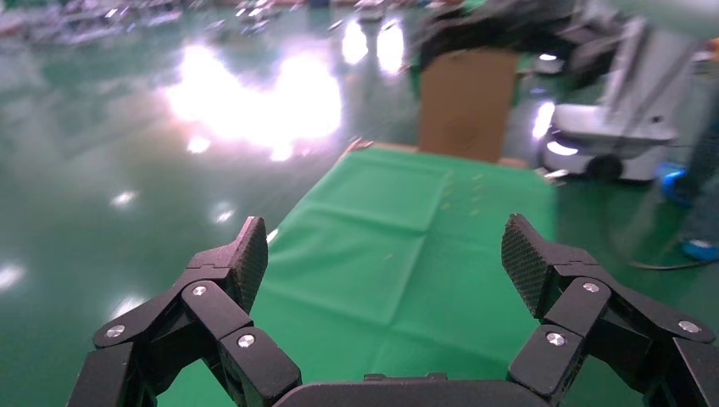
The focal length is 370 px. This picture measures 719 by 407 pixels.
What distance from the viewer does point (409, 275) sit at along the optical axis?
0.724 metres

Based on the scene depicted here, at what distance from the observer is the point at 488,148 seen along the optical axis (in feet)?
5.312

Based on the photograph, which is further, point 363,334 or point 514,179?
point 514,179

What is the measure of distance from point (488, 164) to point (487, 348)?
61.6cm

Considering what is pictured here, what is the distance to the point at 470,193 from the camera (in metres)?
0.958

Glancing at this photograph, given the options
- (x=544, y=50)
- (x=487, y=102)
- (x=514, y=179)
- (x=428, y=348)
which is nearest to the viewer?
(x=544, y=50)

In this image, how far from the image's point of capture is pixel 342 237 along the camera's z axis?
0.798 meters

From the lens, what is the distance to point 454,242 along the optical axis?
80.5 centimetres

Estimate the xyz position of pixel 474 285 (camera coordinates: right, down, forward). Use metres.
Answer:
(0.220, 0.149, 0.712)

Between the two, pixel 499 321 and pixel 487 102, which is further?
pixel 487 102

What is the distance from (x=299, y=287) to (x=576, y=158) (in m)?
1.969

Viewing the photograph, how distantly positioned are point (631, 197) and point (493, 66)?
116.1 centimetres

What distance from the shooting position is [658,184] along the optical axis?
2.042m

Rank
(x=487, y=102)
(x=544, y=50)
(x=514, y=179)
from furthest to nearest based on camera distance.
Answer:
(x=487, y=102), (x=514, y=179), (x=544, y=50)

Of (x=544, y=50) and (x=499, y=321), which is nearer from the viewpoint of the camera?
(x=544, y=50)

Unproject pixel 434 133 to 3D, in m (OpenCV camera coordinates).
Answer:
(0.329, -0.331, 1.638)

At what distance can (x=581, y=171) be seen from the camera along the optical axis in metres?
2.082

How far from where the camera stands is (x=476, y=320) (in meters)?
0.647

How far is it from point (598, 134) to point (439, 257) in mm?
1731

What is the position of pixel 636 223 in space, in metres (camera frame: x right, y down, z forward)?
(1.333, 0.074, 1.767)

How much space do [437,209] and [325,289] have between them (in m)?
0.358

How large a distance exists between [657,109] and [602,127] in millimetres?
266

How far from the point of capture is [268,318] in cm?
62.3
